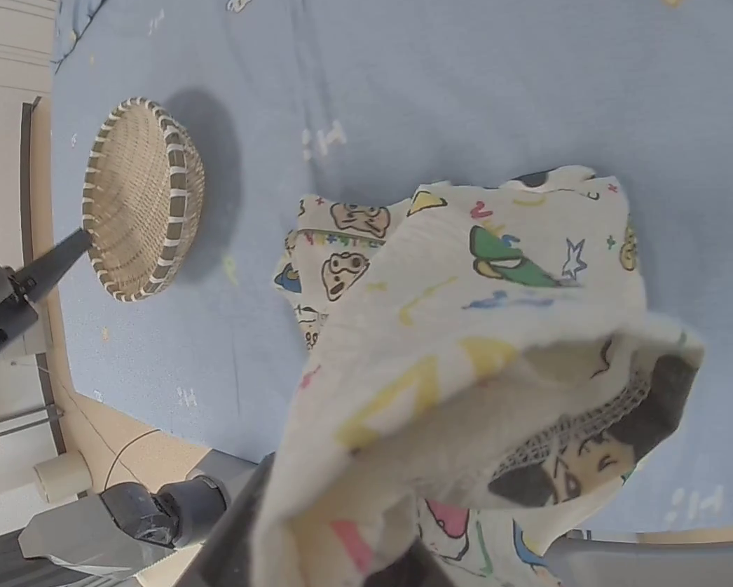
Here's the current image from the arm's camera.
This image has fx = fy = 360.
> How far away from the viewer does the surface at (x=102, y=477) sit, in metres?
about 1.90 m
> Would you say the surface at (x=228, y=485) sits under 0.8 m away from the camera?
yes
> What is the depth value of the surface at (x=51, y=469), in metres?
about 1.84 m
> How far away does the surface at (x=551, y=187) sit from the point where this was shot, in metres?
about 0.24 m
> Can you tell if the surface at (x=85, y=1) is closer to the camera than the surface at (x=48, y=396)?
yes
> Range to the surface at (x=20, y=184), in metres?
about 1.95 m
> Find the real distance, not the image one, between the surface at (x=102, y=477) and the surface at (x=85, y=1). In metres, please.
about 2.64 m
